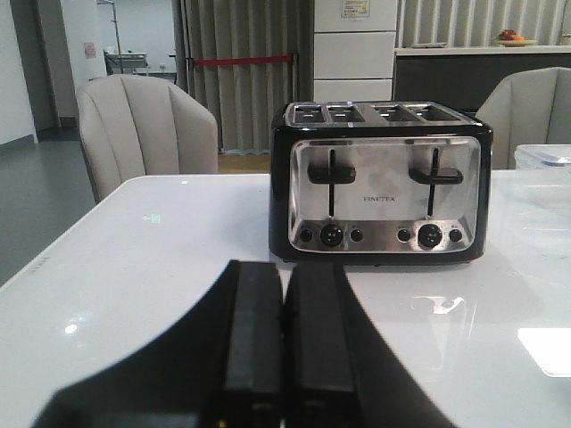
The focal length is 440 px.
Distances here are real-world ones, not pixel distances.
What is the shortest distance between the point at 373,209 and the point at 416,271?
0.094 m

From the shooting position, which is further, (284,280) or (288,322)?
(284,280)

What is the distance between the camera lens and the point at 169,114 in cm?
157.8

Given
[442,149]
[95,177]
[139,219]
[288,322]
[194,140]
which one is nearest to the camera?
[288,322]

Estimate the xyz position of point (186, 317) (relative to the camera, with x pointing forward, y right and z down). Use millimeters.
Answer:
(88, -20, 25)

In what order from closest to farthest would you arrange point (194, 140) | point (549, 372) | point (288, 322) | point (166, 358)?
1. point (166, 358)
2. point (288, 322)
3. point (549, 372)
4. point (194, 140)

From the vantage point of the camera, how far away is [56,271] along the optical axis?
0.546 metres

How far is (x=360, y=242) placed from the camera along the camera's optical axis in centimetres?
51.4

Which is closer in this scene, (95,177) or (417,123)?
(417,123)

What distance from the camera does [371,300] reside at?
472mm

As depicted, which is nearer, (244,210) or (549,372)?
(549,372)

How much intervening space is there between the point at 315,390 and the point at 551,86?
187.3 cm

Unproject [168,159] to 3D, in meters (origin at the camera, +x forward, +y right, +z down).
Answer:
(1.579, -0.425, -0.126)

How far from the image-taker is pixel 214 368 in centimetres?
7.3

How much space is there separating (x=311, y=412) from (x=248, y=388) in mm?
11

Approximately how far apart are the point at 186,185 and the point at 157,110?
0.776 m

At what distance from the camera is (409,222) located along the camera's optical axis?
1.681 feet

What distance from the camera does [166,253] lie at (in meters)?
0.586

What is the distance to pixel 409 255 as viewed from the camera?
0.515m

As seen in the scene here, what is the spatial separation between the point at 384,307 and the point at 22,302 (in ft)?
1.278

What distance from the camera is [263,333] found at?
88mm

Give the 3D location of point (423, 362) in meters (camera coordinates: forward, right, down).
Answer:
(0.380, 0.118, 0.145)

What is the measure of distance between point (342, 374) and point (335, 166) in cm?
42.7
